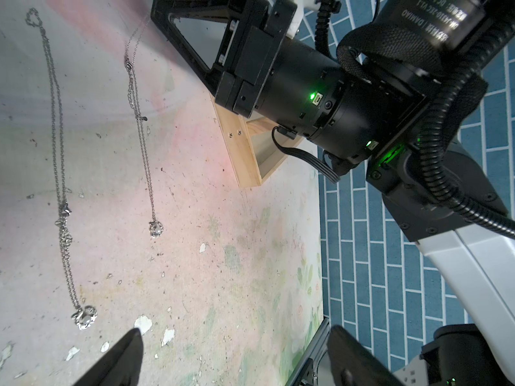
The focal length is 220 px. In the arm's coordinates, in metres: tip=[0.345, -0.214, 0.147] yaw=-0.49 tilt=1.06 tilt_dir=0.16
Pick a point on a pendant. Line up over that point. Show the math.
Pendant: pixel (85, 317)
Spot straight below the gripper: (96, 284)
Offset right in the image ≈ -0.007 m
Offset up in the image ≈ -0.021 m
Image right, in the arm's axes = (cos(yaw), sin(yaw)) = (cos(-0.49), sin(-0.49)) = (0.882, -0.471)
Image up, in the arm's axes = (-sin(yaw), cos(yaw)) = (0.471, 0.882)
Move = offset right · image right + offset up · image up = -0.007 · (0.882, -0.471) + (-0.021) · (0.471, 0.882) = (-0.016, -0.015) m
New position = tip + move = (0.345, -0.214) + (-0.016, -0.015) = (0.329, -0.229) m
Distance to move = √((-0.016)² + (-0.015)²) = 0.022 m
Lined up before the move (within 0.02 m)? 0.022 ≥ 0.02, so no
